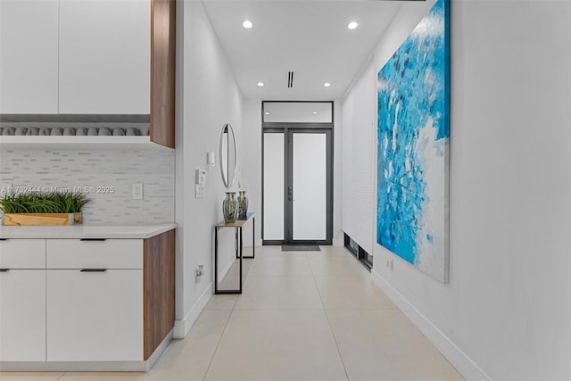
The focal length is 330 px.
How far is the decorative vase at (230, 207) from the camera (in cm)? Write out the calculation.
Edge pixels: (230, 191), (230, 223)
Actual size ≈ 36.7 cm
Apparent size = 223 − 191 = 32 px
Distance = focal length × actual size / apparent size = 330 × 36.7 / 32 = 378.5 cm
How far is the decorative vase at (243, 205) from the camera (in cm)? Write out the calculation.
Edge pixels: (242, 190), (244, 220)
Actual size ≈ 41.1 cm
Apparent size = √((244 − 242)² + (220 − 190)²) = 30 px
Distance = focal length × actual size / apparent size = 330 × 41.1 / 30 = 452.1 cm
